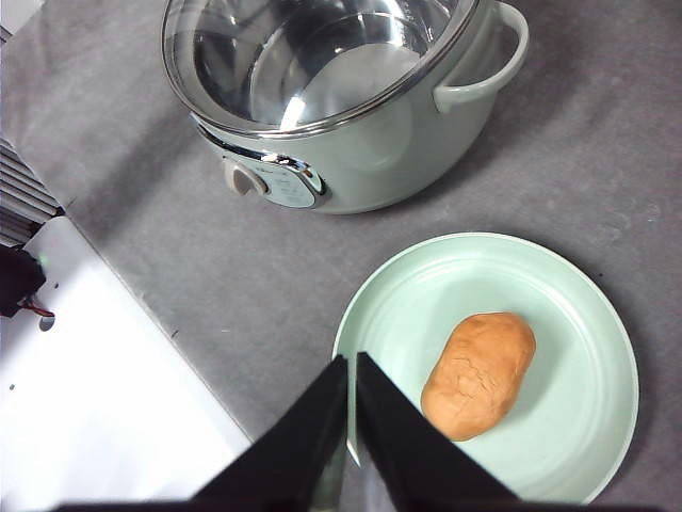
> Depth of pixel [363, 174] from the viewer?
34.5 cm
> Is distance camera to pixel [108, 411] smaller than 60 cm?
yes
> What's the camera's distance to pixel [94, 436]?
42.9 cm
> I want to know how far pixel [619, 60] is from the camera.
40.0 cm
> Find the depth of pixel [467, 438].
30.5 cm
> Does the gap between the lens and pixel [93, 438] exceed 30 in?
no
